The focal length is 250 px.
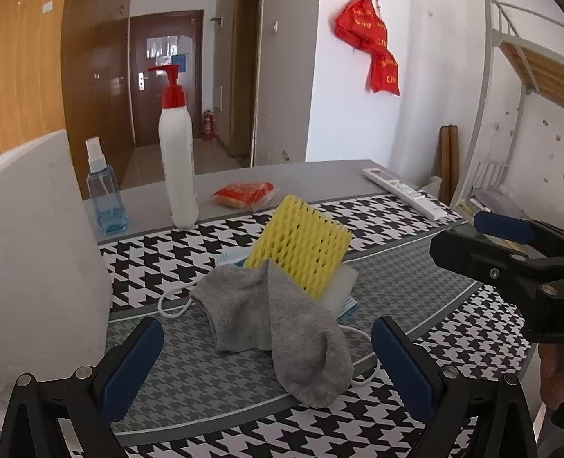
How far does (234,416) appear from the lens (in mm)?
131

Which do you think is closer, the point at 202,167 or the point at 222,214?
the point at 222,214

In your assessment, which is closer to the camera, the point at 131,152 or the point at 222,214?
the point at 222,214

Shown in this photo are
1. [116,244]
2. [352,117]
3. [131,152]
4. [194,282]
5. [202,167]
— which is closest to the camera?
[194,282]

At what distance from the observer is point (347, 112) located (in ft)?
4.391

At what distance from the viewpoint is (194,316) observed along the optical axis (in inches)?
7.76

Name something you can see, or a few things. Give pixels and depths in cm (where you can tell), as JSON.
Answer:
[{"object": "pump bottle", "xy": [179, 165], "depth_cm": 25.6}, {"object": "white foam box", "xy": [15, 255]}, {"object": "grey sock", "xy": [277, 328], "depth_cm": 15.9}, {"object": "blue spray bottle", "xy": [103, 194], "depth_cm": 25.3}, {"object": "orange packet", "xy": [244, 196], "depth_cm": 34.0}, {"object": "yellow foam net", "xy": [299, 253]}]

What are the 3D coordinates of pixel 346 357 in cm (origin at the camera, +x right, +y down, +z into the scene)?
(4.2, 8.1, 14.3)

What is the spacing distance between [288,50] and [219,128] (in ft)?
6.549

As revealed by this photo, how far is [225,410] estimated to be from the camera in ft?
0.439

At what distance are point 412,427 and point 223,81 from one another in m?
3.259

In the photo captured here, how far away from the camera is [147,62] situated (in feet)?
8.305

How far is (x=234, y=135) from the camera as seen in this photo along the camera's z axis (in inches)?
104.22

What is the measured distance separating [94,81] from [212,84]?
2225mm

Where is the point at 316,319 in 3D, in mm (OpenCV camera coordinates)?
(24, 61, 161)

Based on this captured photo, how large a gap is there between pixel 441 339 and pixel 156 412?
0.821 ft

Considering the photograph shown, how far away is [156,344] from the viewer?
0.090 m

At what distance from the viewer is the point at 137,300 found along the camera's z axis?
20.2 centimetres
